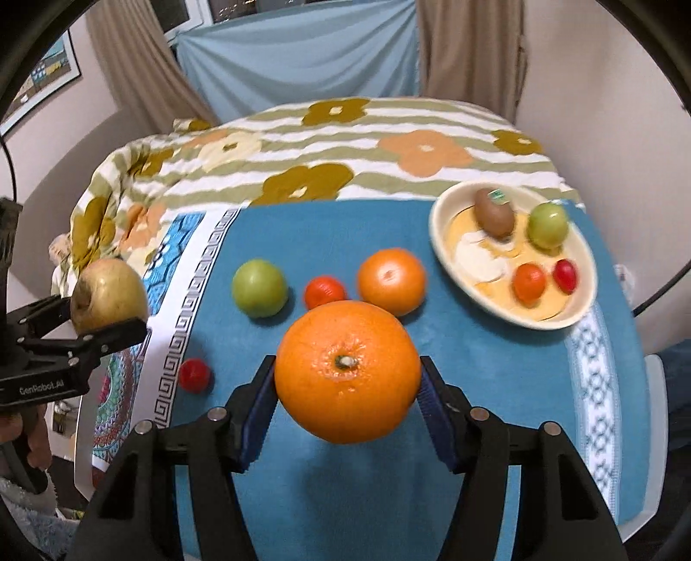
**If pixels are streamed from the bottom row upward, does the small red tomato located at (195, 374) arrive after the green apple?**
No.

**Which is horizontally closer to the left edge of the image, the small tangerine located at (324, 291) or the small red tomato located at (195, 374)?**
The small red tomato.

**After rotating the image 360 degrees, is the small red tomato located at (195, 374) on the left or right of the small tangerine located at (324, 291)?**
Left.

